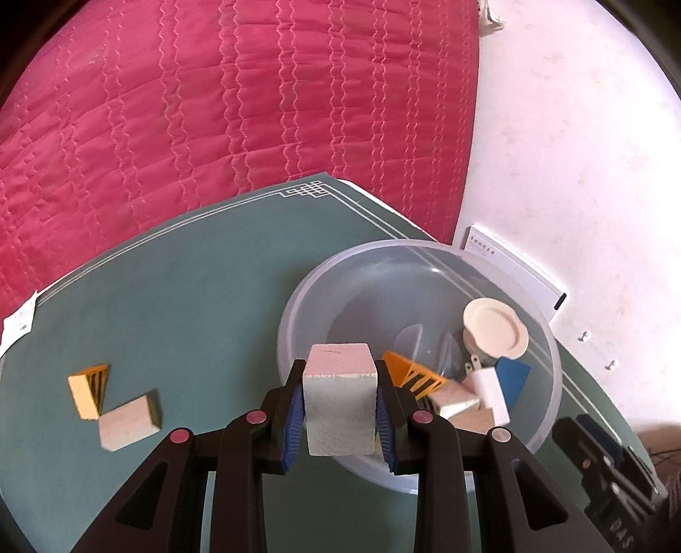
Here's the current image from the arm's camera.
[request] Depth of the cube at pixel x=339, y=398 from the viewer?
A) 40 mm
B) 64 mm
C) 103 mm
D) 163 mm
[reply] C
[request] Please tell me the depth of the bowl at pixel x=549, y=409 as seen from the camera.
A) 378 mm
B) 128 mm
C) 74 mm
D) 220 mm
[reply] B
[request] Measure how far the bowl at pixel x=549, y=409 and the cube at pixel x=339, y=398 are from each other.
A) 1006 mm
B) 537 mm
C) 286 mm
D) 153 mm
[reply] D
[request] Can you tell me whether the point at x=426, y=511 or the point at x=184, y=335 is closer to the camera?
A) the point at x=184, y=335
B) the point at x=426, y=511
[reply] B
[request] How far does the camera sit from the point at x=351, y=483?
A) 134 mm
B) 283 mm
[reply] A
